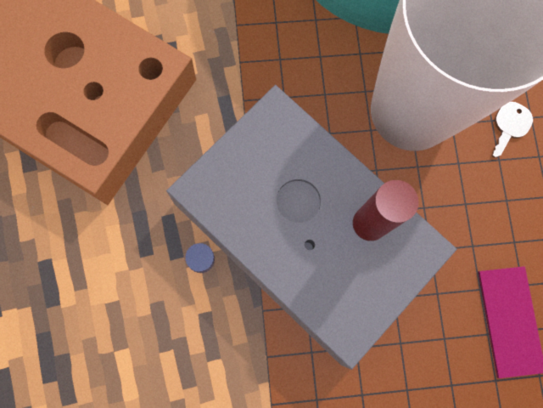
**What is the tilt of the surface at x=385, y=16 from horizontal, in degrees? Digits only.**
83

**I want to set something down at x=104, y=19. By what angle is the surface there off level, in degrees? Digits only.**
0

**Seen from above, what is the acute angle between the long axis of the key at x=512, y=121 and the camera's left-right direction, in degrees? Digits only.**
58

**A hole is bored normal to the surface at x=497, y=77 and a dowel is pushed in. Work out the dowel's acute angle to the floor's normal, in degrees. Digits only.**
84

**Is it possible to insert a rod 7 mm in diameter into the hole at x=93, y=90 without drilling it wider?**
Yes

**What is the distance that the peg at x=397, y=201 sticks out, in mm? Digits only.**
61

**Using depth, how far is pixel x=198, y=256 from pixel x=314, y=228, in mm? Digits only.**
75

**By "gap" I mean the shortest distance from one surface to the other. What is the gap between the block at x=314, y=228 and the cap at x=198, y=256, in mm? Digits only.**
5

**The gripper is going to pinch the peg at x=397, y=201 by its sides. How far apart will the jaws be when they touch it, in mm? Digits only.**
21

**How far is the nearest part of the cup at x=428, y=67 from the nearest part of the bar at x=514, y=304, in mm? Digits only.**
86

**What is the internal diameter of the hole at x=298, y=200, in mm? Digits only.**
26

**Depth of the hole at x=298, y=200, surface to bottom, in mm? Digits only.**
4

